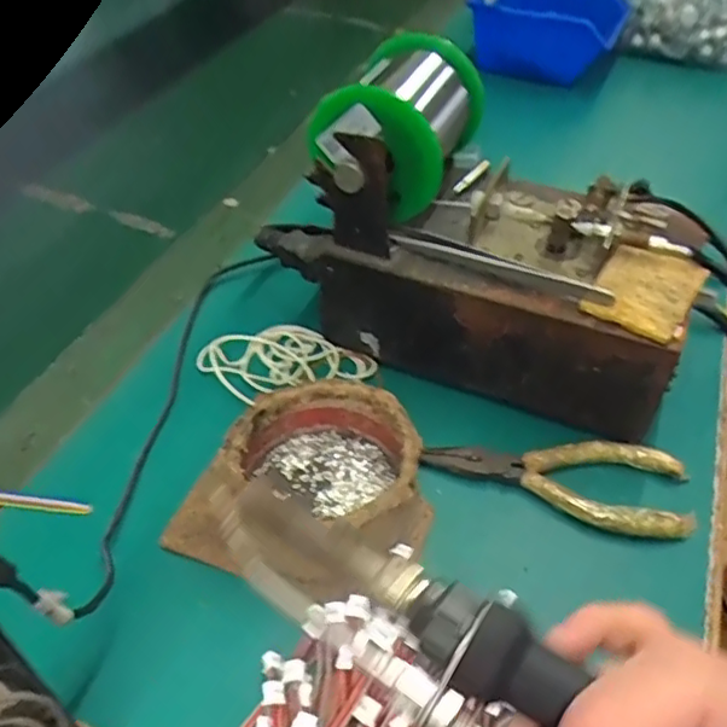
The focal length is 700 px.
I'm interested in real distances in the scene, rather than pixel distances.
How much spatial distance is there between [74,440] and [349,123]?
8.18 inches

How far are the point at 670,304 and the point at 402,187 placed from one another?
0.138 metres

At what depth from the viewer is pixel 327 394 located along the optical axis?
33.0cm

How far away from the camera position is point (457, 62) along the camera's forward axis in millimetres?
367

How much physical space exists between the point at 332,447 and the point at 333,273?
0.291 feet

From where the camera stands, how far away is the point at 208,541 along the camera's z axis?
31.3 cm

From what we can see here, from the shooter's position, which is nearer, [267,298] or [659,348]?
[659,348]

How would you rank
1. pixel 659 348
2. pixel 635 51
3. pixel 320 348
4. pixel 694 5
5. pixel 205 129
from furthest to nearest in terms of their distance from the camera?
pixel 205 129 → pixel 635 51 → pixel 694 5 → pixel 320 348 → pixel 659 348

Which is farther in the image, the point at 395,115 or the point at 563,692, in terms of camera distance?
the point at 395,115

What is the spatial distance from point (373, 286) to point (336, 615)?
16.2 cm

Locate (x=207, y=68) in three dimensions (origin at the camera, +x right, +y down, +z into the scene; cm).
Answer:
(-19.7, -37.2, 88.3)

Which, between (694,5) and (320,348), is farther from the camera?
(694,5)

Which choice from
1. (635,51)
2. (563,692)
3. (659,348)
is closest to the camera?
(563,692)

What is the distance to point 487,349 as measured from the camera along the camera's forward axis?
353 mm

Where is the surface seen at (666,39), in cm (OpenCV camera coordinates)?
(30.4, -32.6, 70.4)

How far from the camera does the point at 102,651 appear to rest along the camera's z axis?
27.4 cm

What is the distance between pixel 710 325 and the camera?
16.35 inches

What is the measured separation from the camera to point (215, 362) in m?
0.381

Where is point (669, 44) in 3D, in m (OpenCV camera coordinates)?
(0.311, -0.324, 0.711)

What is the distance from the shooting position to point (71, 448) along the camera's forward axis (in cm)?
35.1

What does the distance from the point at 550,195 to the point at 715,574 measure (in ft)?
0.696

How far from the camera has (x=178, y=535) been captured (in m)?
0.313

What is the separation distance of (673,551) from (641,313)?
108mm
